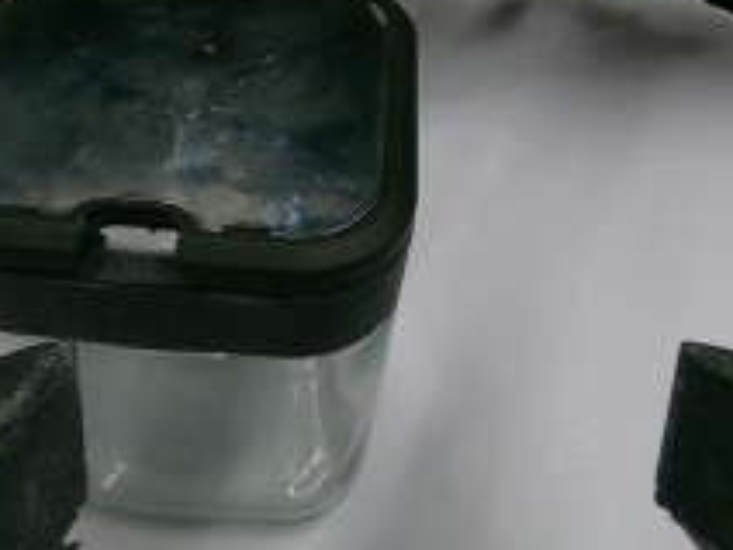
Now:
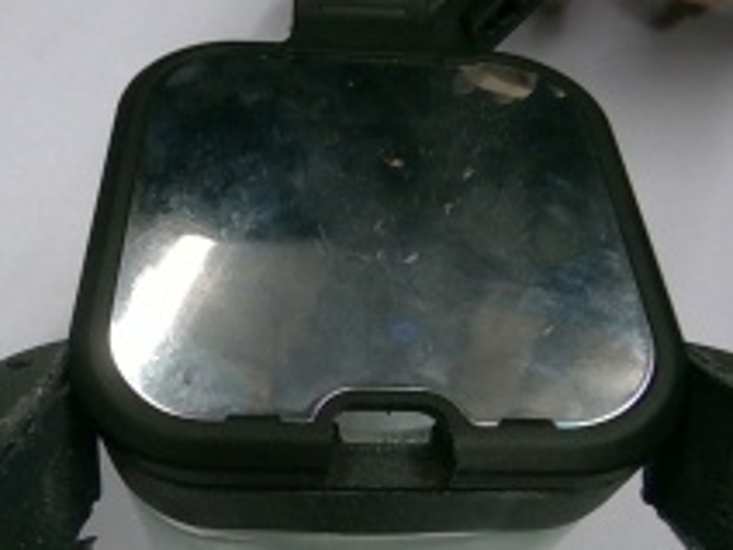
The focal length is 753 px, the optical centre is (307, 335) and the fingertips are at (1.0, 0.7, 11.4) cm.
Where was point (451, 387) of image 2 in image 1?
[193, 203]
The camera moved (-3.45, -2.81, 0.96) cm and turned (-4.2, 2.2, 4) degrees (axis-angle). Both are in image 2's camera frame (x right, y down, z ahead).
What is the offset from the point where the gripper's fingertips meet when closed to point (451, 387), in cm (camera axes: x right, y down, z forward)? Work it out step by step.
Same point in image 1: (193, 203)
Lens distortion: small
With the camera's turn undone = (193, 203) rotated by (4.2, -2.2, -4) degrees = (150, 154)
Shift in x = 150 − 451 = -301 px
Pixels from centre = 150 − 307 = -157 px
Depth = (focal length × move right − pixels from centre × move ahead) / shift = (753 × (-3.45) − (-157) × 0.96) / (-301) = (-2597.85 − (-150.72)) / (-301) = -2447.13 / (-301) = 8.1 cm
Right of the camera = (x − centre x) × depth / focal length = (451 − 307) × 8.1 / 753 = 1.5 cm
Down from the camera = (y − centre y) × depth / focal length = (387 − 335) × 8.1 / 753 = 0.6 cm
Offset = (right, down, depth) − fingertips = (1.5, 0.6, 8.1) − (1.0, 0.7, 11.4) = (0.5, -0.1, -3.3) cm
Between the fingers? maybe
